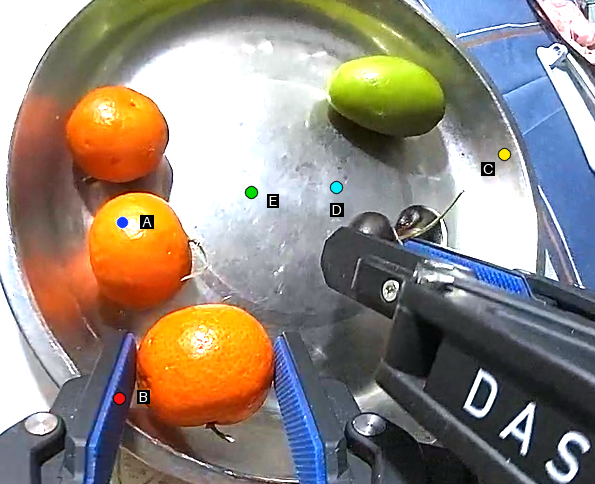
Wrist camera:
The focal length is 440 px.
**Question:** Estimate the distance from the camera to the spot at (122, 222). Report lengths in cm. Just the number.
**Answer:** 12.4

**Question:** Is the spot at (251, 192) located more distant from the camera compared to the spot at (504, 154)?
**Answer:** no

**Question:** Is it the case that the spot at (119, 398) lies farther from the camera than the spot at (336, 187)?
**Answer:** no

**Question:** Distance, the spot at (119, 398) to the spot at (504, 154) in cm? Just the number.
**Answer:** 20.5

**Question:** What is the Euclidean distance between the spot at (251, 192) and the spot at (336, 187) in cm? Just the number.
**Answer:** 3.9

